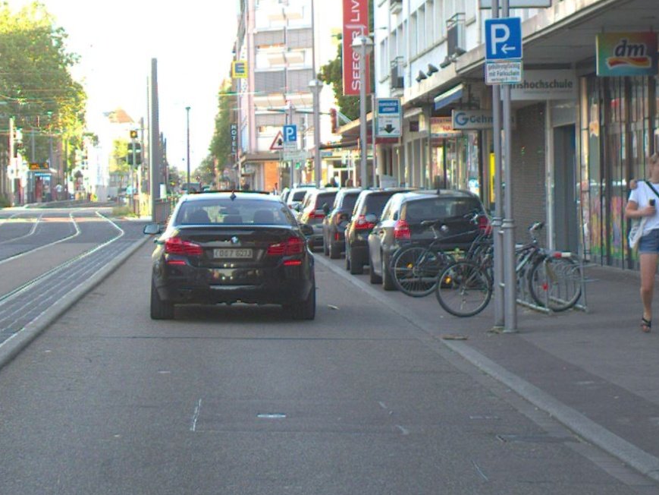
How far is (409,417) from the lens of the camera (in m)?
17.5

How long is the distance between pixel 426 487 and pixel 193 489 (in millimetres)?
1227

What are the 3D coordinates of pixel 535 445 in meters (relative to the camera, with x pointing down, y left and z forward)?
(1.19, -1.25, 15.83)

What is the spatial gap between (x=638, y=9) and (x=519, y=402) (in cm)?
1339

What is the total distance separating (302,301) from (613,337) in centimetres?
500

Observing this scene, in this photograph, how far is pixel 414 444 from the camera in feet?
51.3

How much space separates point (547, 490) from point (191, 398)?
585 centimetres

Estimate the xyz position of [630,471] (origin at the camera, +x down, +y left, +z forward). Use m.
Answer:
(1.22, -1.65, 14.36)

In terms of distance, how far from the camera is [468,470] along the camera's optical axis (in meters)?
14.3

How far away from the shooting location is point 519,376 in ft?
69.1

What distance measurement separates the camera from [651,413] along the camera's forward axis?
17.5 m

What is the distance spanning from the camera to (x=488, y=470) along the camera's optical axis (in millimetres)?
14222

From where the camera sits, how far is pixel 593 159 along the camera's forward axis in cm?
4837

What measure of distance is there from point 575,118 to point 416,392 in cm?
2966

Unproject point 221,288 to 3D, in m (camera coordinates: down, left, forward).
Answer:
(0.44, 1.18, 28.46)

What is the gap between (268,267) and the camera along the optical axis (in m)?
28.6

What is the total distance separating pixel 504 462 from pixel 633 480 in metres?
1.08

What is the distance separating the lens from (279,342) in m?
25.7
